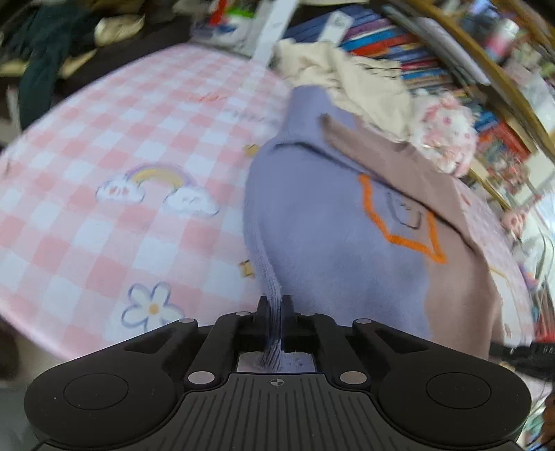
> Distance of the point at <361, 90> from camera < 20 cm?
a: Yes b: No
b
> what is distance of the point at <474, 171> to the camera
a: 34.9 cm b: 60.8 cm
b
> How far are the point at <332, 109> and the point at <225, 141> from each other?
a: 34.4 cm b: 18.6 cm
b
